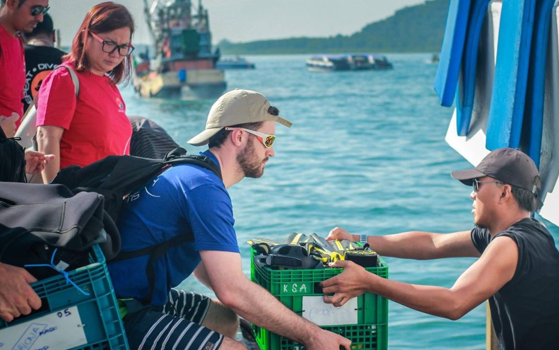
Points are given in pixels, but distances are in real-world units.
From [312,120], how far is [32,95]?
3639 centimetres

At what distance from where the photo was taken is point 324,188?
20585mm

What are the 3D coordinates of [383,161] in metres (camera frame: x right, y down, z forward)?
(3.53, -0.45, 25.55)

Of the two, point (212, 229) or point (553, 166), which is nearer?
point (212, 229)

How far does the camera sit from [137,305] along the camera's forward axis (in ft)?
9.78

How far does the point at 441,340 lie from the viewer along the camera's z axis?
819cm

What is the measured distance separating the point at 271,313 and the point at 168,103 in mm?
57640

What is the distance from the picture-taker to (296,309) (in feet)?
10.2

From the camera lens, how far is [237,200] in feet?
62.8

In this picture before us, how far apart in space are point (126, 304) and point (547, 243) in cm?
172

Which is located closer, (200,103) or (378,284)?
(378,284)

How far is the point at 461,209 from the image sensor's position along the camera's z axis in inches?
687

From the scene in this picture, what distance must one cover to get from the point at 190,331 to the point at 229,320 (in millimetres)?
664

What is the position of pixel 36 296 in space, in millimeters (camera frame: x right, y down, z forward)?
(-773, 388, 2377)

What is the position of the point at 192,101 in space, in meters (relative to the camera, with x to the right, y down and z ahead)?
(-6.97, -5.88, 60.06)

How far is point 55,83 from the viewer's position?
3.97m

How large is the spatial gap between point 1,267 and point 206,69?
63.0m

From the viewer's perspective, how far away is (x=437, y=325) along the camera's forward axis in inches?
336

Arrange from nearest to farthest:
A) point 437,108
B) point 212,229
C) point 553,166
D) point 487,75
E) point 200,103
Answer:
point 212,229
point 553,166
point 487,75
point 437,108
point 200,103

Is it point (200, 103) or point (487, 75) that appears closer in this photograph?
point (487, 75)

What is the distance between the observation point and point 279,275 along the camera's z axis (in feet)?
10.1

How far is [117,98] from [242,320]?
148 cm

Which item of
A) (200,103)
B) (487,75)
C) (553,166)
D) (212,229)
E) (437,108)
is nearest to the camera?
(212,229)
